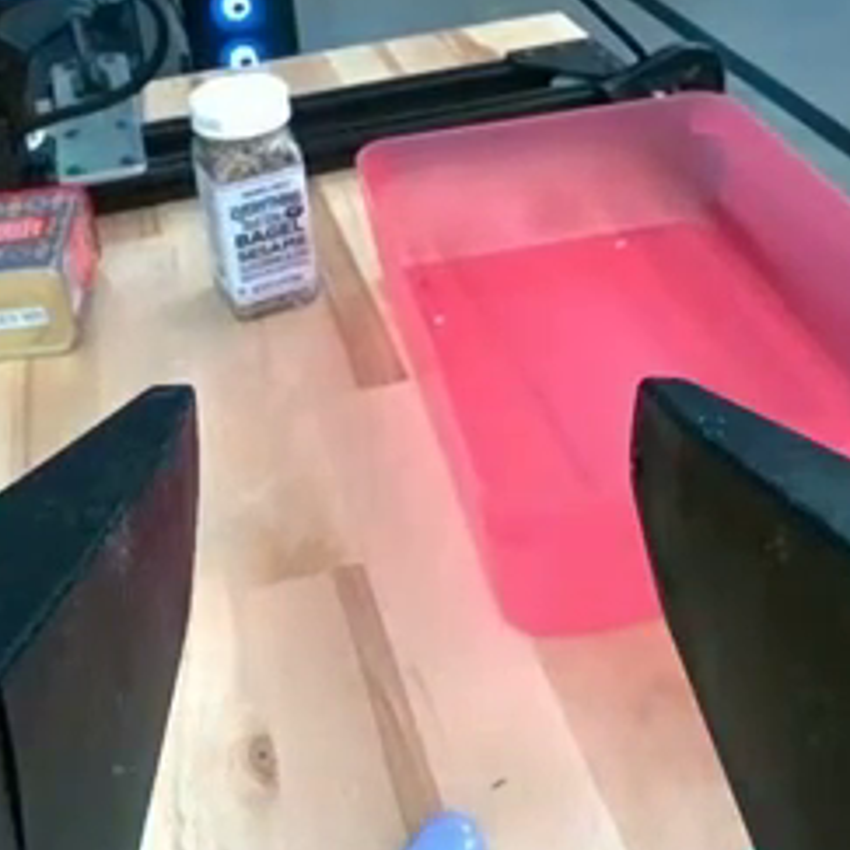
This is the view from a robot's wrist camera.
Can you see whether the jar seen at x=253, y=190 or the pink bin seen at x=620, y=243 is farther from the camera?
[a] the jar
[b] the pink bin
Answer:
b
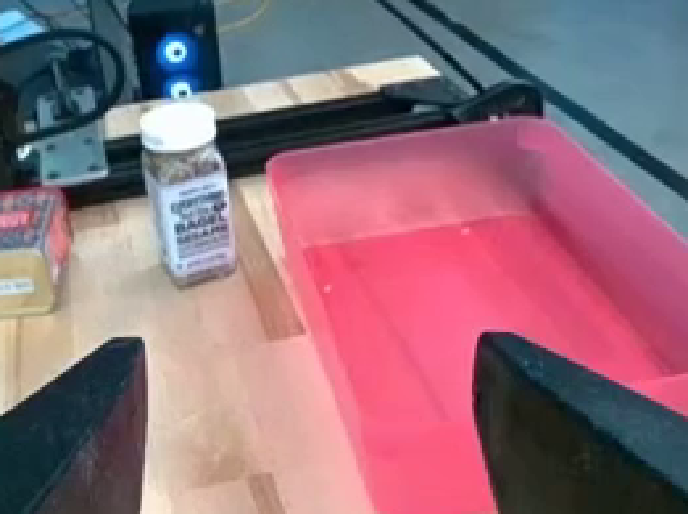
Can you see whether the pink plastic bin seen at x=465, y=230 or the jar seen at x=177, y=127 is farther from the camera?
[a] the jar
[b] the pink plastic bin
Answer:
b
